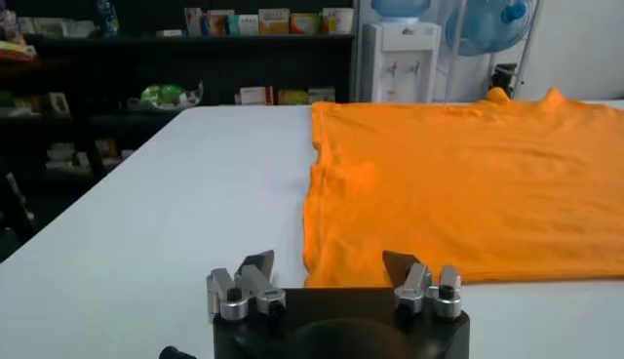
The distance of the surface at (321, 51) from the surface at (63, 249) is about 169.7cm.
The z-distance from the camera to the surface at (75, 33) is 159.4cm.
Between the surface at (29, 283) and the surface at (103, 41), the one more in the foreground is the surface at (29, 283).
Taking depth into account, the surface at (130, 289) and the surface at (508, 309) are 25.9cm apart.
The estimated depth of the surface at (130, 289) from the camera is 22.7cm.
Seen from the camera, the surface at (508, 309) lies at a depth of 20.7cm.
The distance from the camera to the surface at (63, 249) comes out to 26.6cm.
